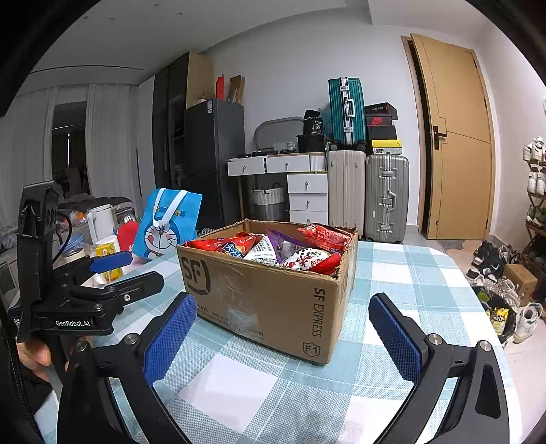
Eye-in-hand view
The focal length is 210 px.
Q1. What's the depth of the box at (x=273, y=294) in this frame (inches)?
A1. Maybe 7.8in.

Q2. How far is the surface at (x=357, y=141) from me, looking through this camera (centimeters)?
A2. That's 183.5cm.

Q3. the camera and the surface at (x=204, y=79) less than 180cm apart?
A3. No.

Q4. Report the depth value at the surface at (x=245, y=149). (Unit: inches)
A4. Roughly 101.4in.

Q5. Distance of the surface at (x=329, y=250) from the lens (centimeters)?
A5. 27.1cm or so.

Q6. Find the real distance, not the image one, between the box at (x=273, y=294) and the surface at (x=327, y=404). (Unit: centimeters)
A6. Close to 13.0cm.

